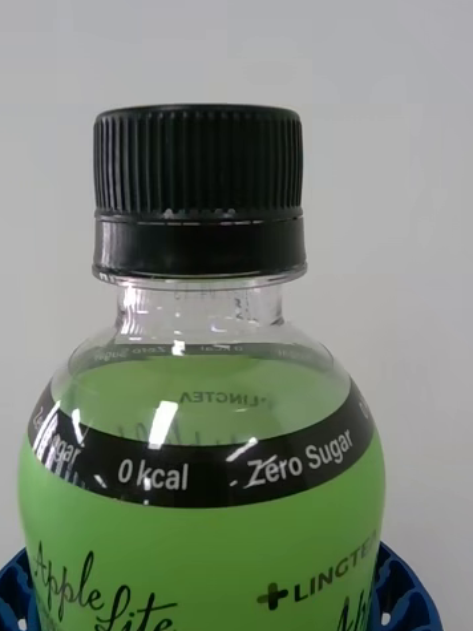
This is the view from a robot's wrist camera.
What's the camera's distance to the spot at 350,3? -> 11.9 inches.
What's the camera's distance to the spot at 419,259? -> 12.3 inches.
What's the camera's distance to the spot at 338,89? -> 12.2 inches.
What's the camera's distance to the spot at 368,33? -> 11.9 inches.
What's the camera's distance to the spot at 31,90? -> 13.8 inches.
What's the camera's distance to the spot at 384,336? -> 12.9 inches.
